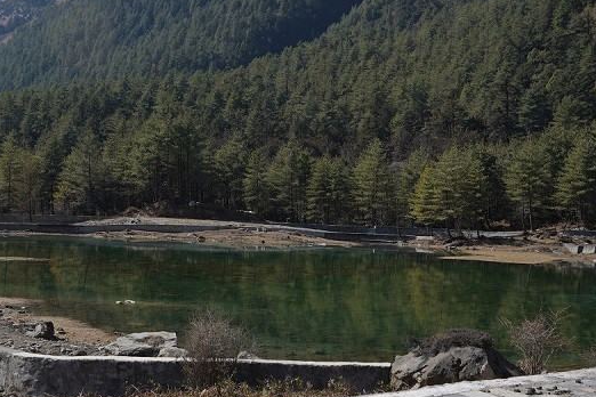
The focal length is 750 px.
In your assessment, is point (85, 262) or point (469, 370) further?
point (85, 262)

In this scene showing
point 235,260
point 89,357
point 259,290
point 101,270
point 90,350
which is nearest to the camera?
point 89,357

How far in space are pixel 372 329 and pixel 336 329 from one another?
56.6 inches

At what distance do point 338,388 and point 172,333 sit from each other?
10047 millimetres

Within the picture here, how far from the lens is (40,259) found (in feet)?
177

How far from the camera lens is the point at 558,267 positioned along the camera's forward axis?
6037cm

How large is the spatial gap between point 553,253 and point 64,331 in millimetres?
54390

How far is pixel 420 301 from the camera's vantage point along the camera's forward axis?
3744 cm

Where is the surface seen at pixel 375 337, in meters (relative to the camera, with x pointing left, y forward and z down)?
(-2.64, 26.72, 4.85)

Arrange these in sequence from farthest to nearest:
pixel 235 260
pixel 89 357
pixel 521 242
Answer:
1. pixel 521 242
2. pixel 235 260
3. pixel 89 357

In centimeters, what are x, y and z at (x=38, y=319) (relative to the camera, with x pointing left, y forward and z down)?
(954, 2678, 448)

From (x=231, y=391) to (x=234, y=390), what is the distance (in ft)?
0.42

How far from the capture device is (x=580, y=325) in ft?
105

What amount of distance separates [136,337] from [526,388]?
13.0 m

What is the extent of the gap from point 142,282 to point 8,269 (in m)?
10.7

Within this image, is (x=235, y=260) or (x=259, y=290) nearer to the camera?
(x=259, y=290)

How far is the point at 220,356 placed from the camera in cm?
1419

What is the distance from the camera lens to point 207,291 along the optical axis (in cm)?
3826

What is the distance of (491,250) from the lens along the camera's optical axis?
2903 inches

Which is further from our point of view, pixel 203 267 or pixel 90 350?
pixel 203 267

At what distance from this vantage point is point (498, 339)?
26396 millimetres

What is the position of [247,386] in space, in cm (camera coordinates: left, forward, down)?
(97, 1404, 351)

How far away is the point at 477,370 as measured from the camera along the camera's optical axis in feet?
47.3
